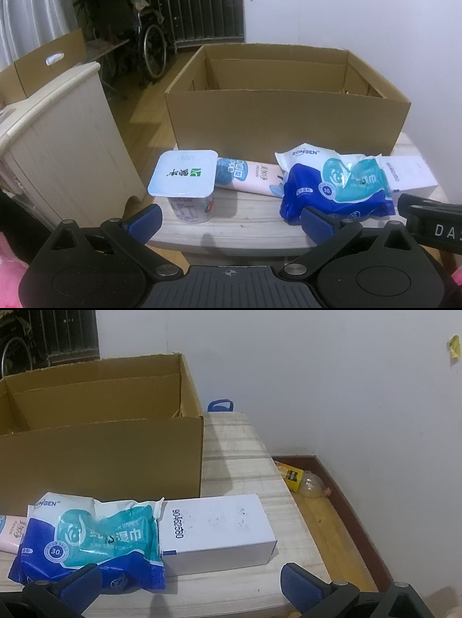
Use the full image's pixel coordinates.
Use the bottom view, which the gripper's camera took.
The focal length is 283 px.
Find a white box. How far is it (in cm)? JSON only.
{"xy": [217, 536], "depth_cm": 22.9}
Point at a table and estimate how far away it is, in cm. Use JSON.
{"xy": [250, 468], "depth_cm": 34.2}
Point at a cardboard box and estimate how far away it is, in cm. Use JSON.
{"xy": [70, 461], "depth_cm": 23.1}
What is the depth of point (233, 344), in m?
0.773
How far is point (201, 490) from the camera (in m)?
0.310
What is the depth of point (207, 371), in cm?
83.2
